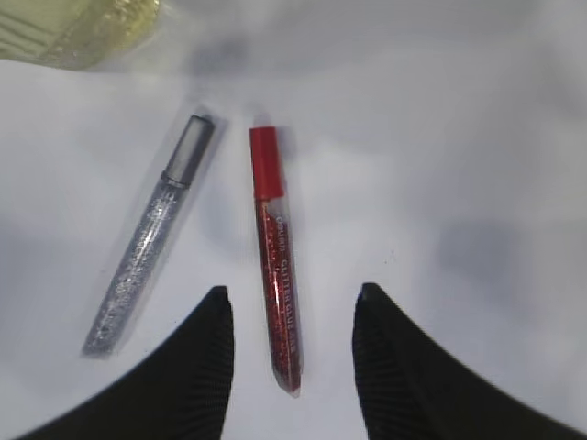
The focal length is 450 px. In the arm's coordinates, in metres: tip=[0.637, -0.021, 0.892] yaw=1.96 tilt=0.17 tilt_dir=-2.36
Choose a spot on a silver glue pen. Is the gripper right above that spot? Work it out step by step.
Silver glue pen: pixel (151, 234)
Spot straight below the gripper: (301, 204)
Offset right in the picture: about -0.068 m
Offset up in the picture: about -0.012 m
Picture right, in the arm's axes = (cos(yaw), sin(yaw)) = (cos(1.96), sin(1.96)) = (-0.379, 0.925)
Picture up, in the arm's axes = (-sin(yaw), cos(yaw)) = (-0.925, -0.379)
Move = offset right * picture right + offset up * picture up = -0.068 * (-0.379, 0.925) + (-0.012) * (-0.925, -0.379) = (0.037, -0.058) m
Target = tip + move = (0.637, -0.021) + (0.037, -0.058) = (0.674, -0.079) m
Length of the move = sqrt(0.037^2 + (-0.058)^2) = 0.069 m
Lined up (within 0.02 m)? 0.069 >= 0.02, so no
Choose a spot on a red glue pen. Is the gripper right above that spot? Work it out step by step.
Red glue pen: pixel (276, 266)
Spot straight below the gripper: (301, 204)
Offset right in the picture: about -0.011 m
Offset up in the picture: about -0.026 m
Picture right, in the arm's axes = (cos(yaw), sin(yaw)) = (cos(1.96), sin(1.96)) = (-0.379, 0.925)
Picture up, in the arm's axes = (-sin(yaw), cos(yaw)) = (-0.925, -0.379)
Move = offset right * picture right + offset up * picture up = -0.011 * (-0.379, 0.925) + (-0.026) * (-0.925, -0.379) = (0.028, 0.000) m
Target = tip + move = (0.637, -0.021) + (0.028, 0.000) = (0.665, -0.021) m
Length of the move = sqrt(0.028^2 + 0.000^2) = 0.028 m
Lined up (within 0.02 m)? 0.028 >= 0.02, so no
